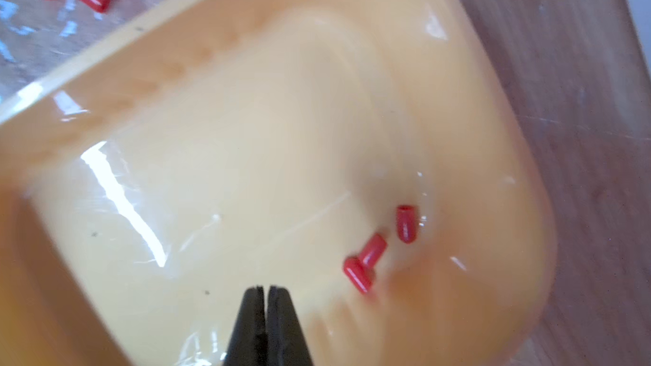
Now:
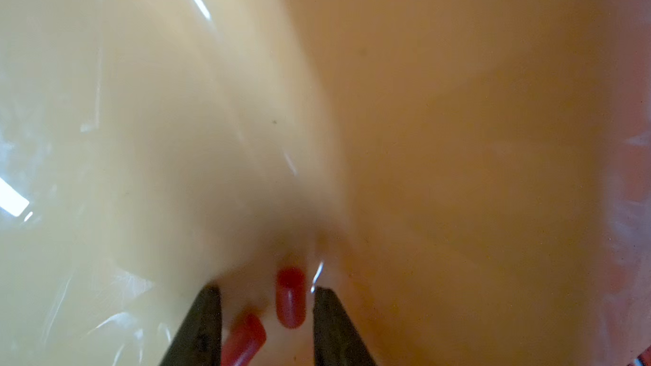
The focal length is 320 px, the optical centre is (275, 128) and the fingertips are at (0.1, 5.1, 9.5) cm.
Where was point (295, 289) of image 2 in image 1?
[408, 218]
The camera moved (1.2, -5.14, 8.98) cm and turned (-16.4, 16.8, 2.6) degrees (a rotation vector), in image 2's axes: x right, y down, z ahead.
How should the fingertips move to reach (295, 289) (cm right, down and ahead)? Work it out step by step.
Same point in image 1: (408, 218)
Lens distortion: small
Without the rotation = (408, 218) rotated by (16.4, -16.8, -2.6) degrees = (306, 117)
Shift in y = 117 − 289 = -172 px
Pixels from centre = 117 − 128 = -11 px
Depth = (focal length × move down − pixels from centre × move ahead) / shift = (320 × (-5.14) − (-11) × 8.98) / (-172) = (-1644.8 − (-98.78)) / (-172) = -1546.02 / (-172) = 9.0 cm
Right of the camera ≈ 0.6 cm
Down from the camera ≈ 4.2 cm
From the fingertips = (right, down, depth) − fingertips = (0.6, 4.2, 9.0) − (0.1, 5.1, 9.5) = (0.5, -0.9, -0.5) cm
Between the fingers? maybe
